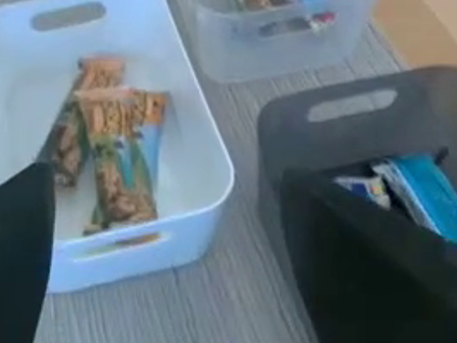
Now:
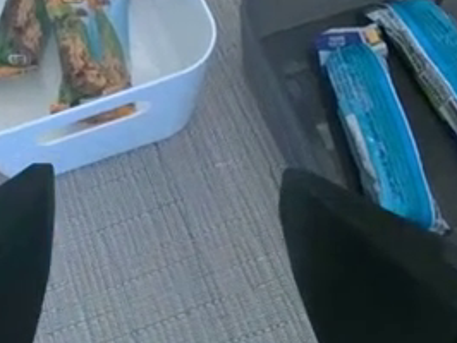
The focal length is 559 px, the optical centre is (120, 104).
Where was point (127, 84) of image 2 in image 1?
[153, 213]
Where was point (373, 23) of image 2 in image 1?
[378, 176]
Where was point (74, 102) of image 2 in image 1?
[105, 224]
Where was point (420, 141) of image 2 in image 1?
hidden
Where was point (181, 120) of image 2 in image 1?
[199, 250]
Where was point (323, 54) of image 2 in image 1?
hidden
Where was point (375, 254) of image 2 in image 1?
on the gripper
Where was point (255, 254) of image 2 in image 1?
out of view
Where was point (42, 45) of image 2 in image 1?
[80, 169]
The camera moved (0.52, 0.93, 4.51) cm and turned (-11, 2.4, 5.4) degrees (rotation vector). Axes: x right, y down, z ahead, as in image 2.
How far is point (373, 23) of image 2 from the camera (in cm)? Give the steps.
In image 1: (378, 176)
Lens distortion: small
With the camera's turn undone = (378, 176) rotated by (11, -2.4, -5.4) degrees = (350, 45)
Parallax in x = 350 - 373 = -23 px
Pixels from centre = 350 - 120 = 230 px
Depth = (focal length · move right - pixels from centre · move ahead) / parallax = (559 · 0.52 - 230 · 4.51) / (-23) = (290.68 - 1037.3) / (-23) = -746.62 / (-23) = 32.5 cm
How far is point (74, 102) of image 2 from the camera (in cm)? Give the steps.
In image 1: (105, 224)
Lens distortion: small
With the camera's turn undone = (105, 224) rotated by (11, -2.4, -5.4) degrees = (88, 117)
Parallax in y = 117 - 102 = 15 px
Pixels from centre = 117 - 104 = 13 px
Depth = (focal length · move down - pixels from centre · move ahead) / parallax = (559 · 0.93 - 13 · 4.51) / 15 = (519.87 - 58.63) / 15 = 461.24 / 15 = 30.7 cm
